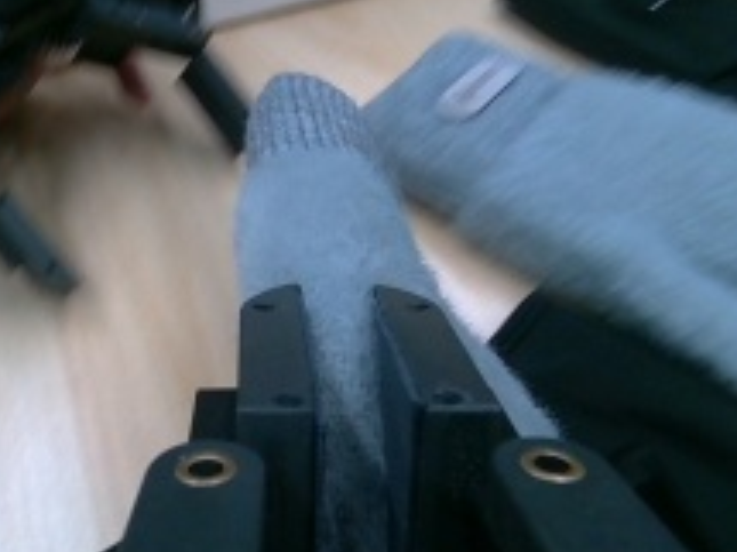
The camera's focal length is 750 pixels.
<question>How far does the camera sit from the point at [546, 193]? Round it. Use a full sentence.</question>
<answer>From the lens, the point at [546, 193] is about 26 centimeters away.</answer>
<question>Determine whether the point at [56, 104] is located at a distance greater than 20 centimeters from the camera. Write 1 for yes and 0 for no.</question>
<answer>1</answer>
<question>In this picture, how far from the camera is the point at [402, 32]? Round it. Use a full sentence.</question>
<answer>In camera coordinates, the point at [402, 32] has a depth of 37 centimeters.</answer>
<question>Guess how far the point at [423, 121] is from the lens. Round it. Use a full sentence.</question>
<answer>The point at [423, 121] lies at roughly 28 centimeters from the camera.</answer>
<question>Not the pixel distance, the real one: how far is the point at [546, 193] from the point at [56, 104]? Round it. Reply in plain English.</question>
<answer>Straight-line distance, the point at [546, 193] to the point at [56, 104]: 22 centimeters.</answer>
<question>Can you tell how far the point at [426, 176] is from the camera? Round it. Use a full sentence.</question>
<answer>The depth of the point at [426, 176] is 27 centimeters.</answer>
